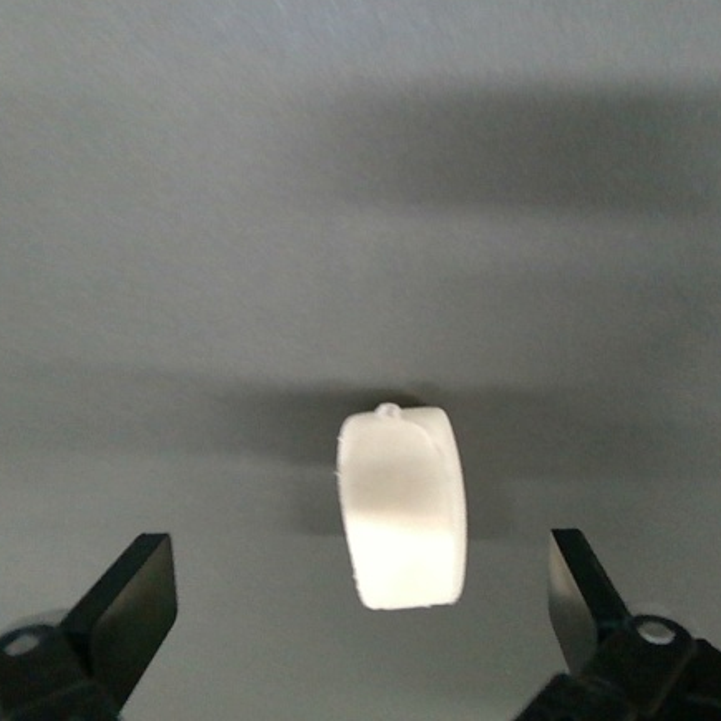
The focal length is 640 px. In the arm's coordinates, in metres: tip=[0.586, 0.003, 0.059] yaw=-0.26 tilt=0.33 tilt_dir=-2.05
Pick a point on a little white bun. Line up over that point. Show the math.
Little white bun: pixel (401, 509)
Going straight down, the gripper lands at: (378, 489)
Error right in the image ≈ 0.007 m
Error up in the image ≈ -0.007 m
Image right, in the arm's axes = (cos(yaw), sin(yaw)) = (cos(-0.26), sin(-0.26)) = (0.966, -0.257)
Image up, in the arm's axes = (-sin(yaw), cos(yaw)) = (0.257, 0.966)
Move = error right × image right + error up × image up = 0.007 × (0.966, -0.257) + (-0.007) × (0.257, 0.966) = (0.005, -0.009) m
New position = tip + move = (0.586, 0.003) + (0.005, -0.009) = (0.591, -0.006) m
Length of the move = √(0.005² + (-0.009)²) = 0.010 m
Already lined up (within 0.02 m)? 0.010 < 0.02, so yes
